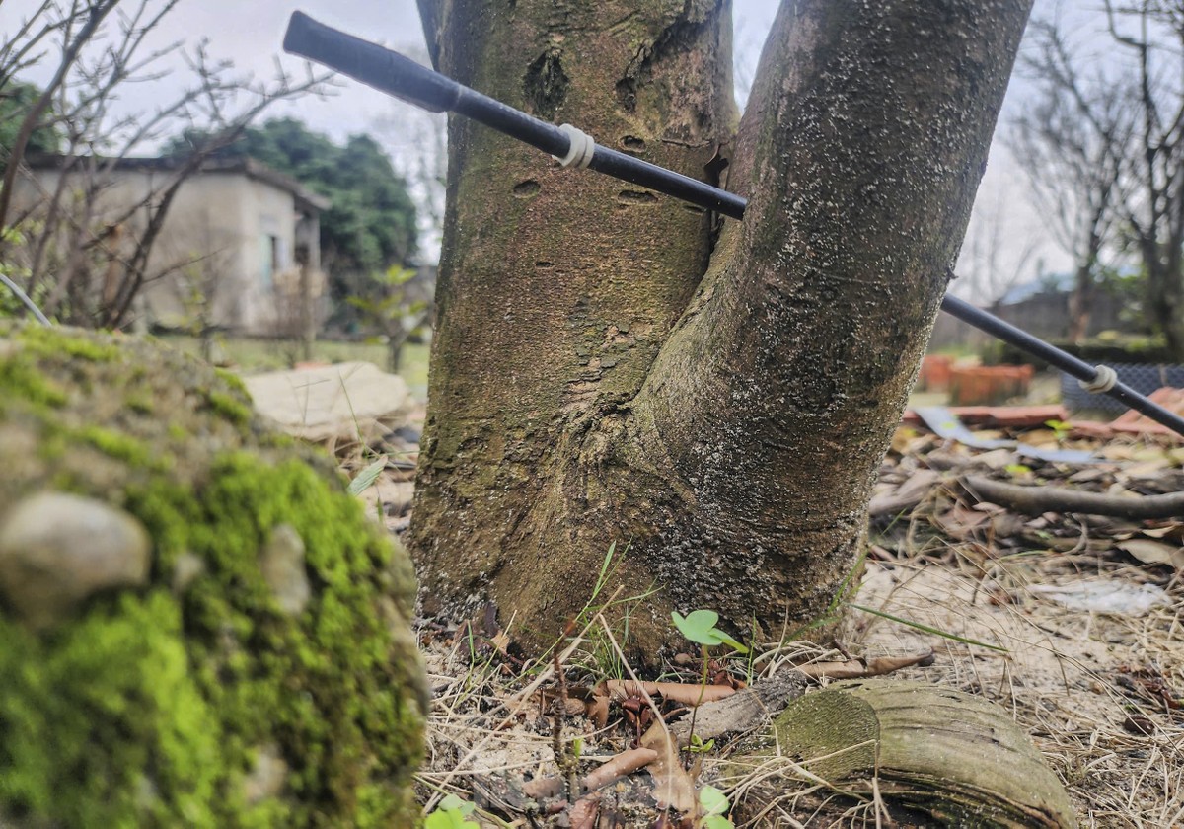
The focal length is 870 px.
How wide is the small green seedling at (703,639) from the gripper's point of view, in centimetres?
The real width of the small green seedling at (703,639) is roughly 3.6 cm.
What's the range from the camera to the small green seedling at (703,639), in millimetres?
The small green seedling at (703,639) sits 409 mm from the camera.
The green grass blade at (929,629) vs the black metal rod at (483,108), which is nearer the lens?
For the green grass blade at (929,629) versus the black metal rod at (483,108), closer to the camera is the black metal rod.
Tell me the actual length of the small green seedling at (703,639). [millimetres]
Lengthwise, the small green seedling at (703,639) comes in at around 66 mm.
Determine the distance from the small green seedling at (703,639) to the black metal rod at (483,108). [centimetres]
A straight line from the small green seedling at (703,639) to the black metal rod at (483,108) would be 27.6 cm long.
